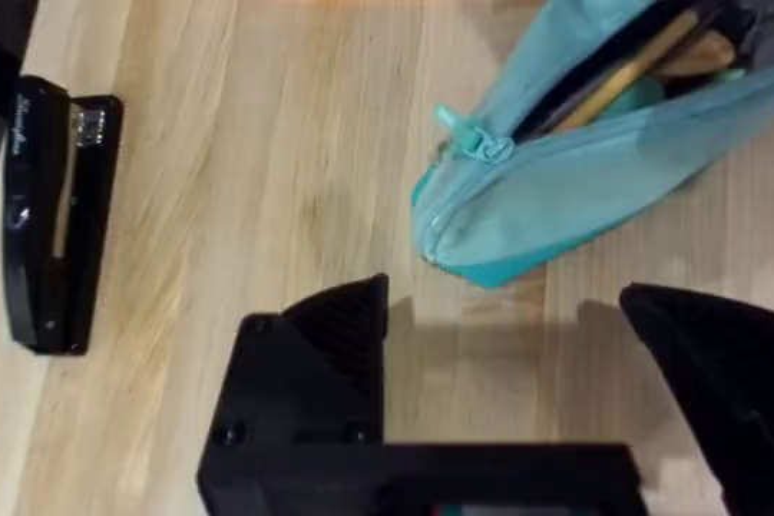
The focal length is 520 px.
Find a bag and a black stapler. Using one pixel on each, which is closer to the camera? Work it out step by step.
Bag: at (608, 171), depth ~ 24.0 cm
Black stapler: at (56, 215), depth ~ 33.8 cm
Comparison: 24.0 < 33.8
Closer: bag
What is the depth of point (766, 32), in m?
0.272
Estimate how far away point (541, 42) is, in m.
0.241
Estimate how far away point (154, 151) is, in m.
0.372
